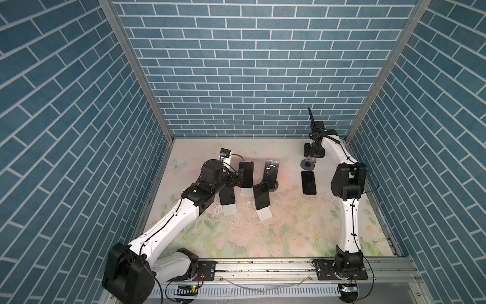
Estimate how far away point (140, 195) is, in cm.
94.7
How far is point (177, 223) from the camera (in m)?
0.488
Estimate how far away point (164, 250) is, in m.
0.468
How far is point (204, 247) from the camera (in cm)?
81.7
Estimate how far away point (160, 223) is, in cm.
47.3
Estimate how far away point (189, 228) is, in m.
0.869
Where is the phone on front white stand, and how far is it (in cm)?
(262, 203), 88.6 cm
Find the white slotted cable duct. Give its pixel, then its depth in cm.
(331, 288), 72.1 cm
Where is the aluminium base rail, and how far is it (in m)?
(284, 278), 0.745 m
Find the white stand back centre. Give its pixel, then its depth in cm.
(247, 192), 97.8 cm
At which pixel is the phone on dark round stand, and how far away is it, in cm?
(271, 172), 95.2 cm
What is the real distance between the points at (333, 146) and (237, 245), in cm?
58.7
